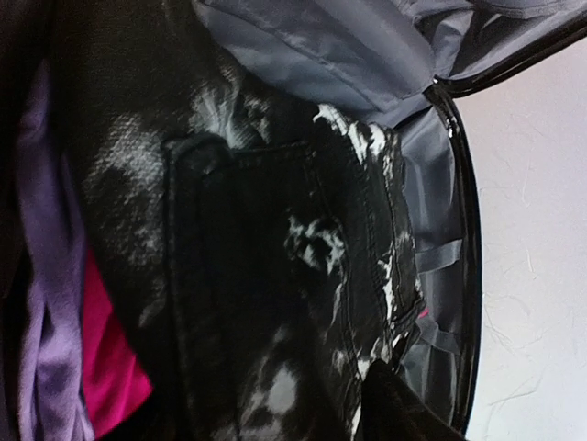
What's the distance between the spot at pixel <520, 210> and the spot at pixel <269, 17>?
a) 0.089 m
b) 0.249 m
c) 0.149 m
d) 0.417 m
d

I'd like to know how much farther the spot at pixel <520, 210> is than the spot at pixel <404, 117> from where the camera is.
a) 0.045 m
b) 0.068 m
b

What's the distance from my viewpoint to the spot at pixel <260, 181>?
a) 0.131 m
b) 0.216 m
a

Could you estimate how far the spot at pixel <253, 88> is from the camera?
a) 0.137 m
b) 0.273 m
a

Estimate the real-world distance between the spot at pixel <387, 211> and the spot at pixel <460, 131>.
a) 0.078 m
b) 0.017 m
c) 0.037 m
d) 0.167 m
d

